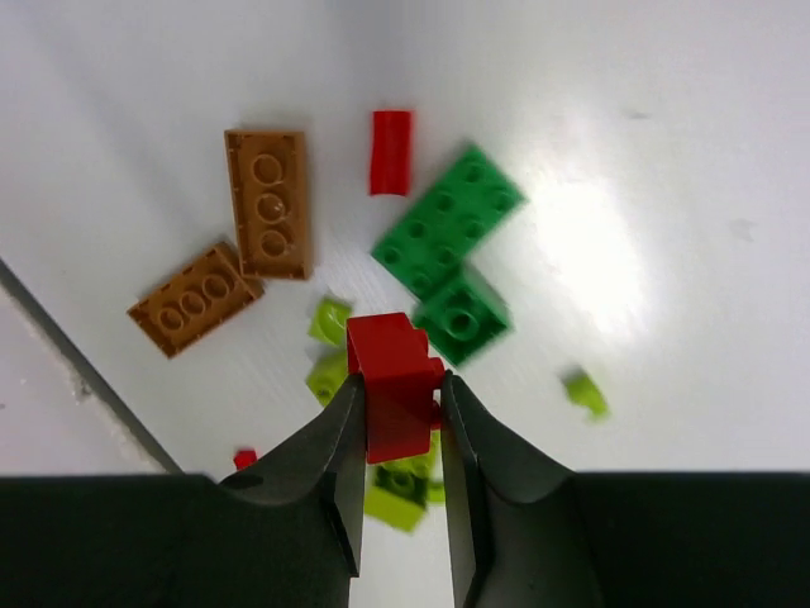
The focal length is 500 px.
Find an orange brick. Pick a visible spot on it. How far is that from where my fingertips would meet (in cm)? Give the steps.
Where the fingertips would meet: at (404, 382), depth ≈ 14.9 cm
Orange brick: at (209, 291), depth ≈ 23.3 cm
Forward = object depth - fingertip depth = 23.3 - 14.9 = 8.4 cm
Right of the fingertips ≈ -9.3 cm
Down from the fingertips ≈ -3.0 cm
Straight-line distance = sqrt(forward^2 + right^2 + down^2) = sqrt(8.4^2 + (-9.3)^2 + (-3.0)^2) = 12.9 cm
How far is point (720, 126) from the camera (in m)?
0.188
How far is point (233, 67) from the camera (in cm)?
20.0
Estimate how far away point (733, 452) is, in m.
0.246
